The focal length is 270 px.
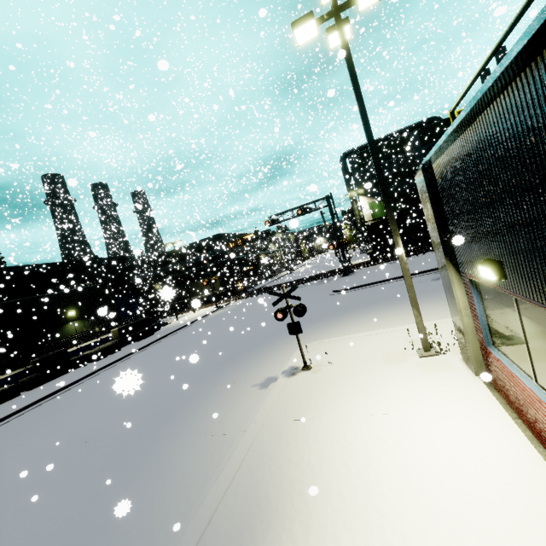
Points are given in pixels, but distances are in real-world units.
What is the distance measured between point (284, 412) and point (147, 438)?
4.49 m

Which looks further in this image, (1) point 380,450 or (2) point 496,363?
(2) point 496,363

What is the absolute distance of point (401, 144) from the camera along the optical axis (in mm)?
36531

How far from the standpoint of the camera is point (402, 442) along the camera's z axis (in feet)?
16.3

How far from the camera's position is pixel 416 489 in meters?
4.01

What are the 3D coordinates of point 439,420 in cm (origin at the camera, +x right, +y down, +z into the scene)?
(320, 282, 523)

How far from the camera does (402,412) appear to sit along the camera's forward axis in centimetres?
574

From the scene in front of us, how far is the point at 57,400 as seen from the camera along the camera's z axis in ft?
49.7

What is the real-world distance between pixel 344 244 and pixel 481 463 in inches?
1028

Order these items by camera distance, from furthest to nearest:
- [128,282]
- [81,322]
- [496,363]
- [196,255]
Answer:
[196,255] → [128,282] → [81,322] → [496,363]

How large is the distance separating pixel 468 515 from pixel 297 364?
257 inches

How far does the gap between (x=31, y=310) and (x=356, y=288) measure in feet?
85.4

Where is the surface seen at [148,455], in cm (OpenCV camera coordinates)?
(-335, 492, 737)

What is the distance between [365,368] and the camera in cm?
811

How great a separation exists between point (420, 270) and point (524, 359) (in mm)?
18048

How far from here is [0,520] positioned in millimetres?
6449

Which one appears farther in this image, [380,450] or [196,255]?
[196,255]

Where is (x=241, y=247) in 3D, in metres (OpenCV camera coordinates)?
(-6.35, -4.99, 54.16)

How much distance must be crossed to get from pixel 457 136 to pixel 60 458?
43.0 ft

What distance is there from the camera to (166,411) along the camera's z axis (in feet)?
31.9

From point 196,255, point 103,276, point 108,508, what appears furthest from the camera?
point 196,255

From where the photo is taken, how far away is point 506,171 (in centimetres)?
321

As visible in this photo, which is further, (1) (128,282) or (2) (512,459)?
(1) (128,282)
